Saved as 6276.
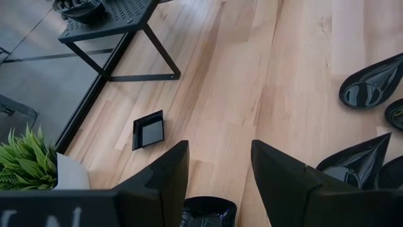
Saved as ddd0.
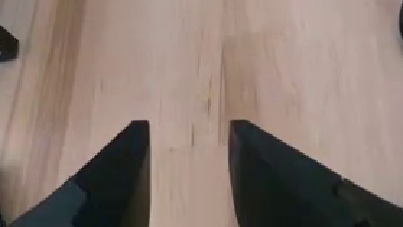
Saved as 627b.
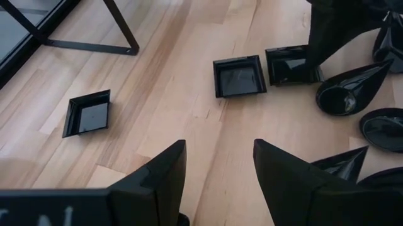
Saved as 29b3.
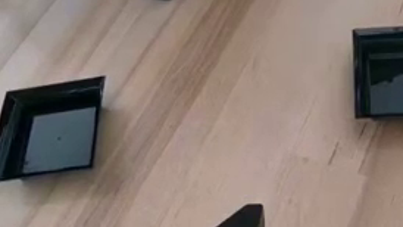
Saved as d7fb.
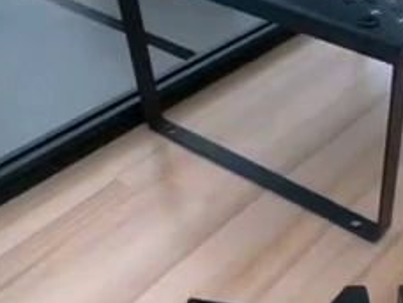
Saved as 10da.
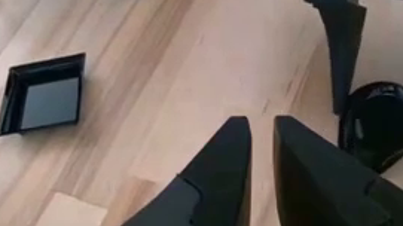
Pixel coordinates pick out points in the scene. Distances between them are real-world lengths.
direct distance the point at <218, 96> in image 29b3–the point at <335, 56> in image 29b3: 7.5 cm
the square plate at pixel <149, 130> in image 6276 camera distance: 36.6 cm
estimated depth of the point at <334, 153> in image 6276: 24.0 cm
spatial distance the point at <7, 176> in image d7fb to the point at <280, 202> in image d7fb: 18.1 cm
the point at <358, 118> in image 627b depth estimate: 22.7 cm
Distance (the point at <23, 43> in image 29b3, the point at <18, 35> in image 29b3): 1.0 cm
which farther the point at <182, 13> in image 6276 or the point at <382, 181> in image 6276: the point at <182, 13> in image 6276
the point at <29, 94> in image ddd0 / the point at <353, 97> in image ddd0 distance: 22.3 cm
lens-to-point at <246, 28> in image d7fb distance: 55.3 cm
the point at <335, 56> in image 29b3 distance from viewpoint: 28.3 cm
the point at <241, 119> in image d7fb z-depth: 46.7 cm
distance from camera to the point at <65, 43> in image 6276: 41.0 cm
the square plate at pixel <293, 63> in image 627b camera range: 26.7 cm
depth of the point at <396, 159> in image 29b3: 23.4 cm
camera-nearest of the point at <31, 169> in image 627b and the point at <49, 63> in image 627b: the point at <31, 169> in image 627b
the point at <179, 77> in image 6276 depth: 41.4 cm
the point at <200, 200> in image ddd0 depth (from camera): 27.0 cm
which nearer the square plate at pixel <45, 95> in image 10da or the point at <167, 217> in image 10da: the point at <167, 217> in image 10da
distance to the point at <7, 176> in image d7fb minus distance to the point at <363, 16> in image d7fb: 13.3 cm
